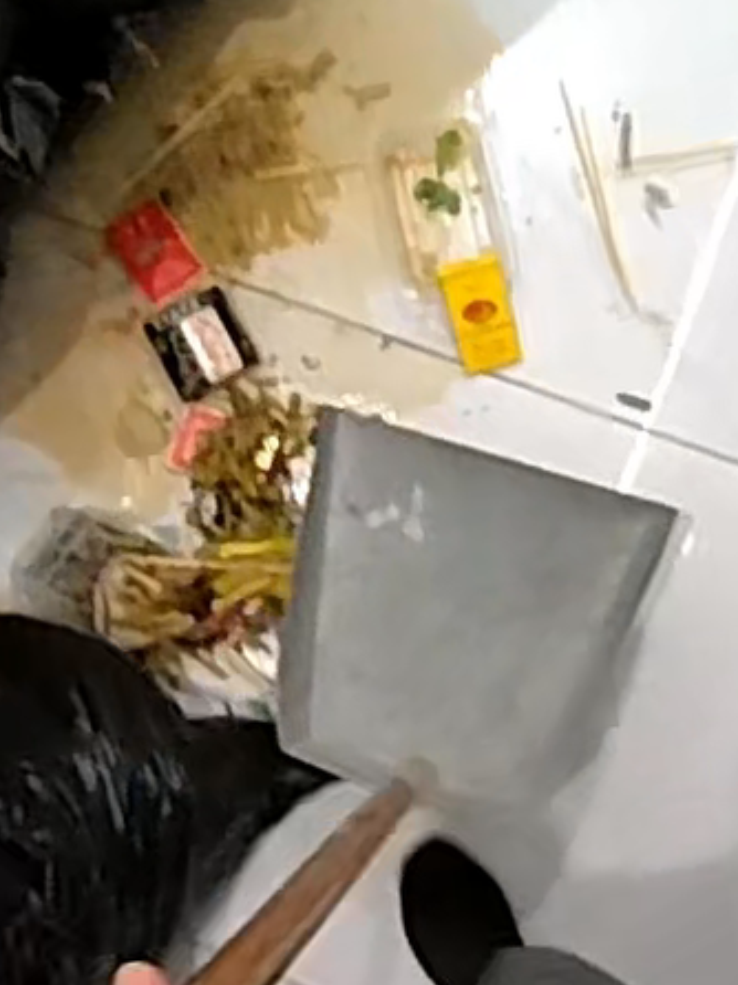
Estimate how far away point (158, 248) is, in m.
1.443
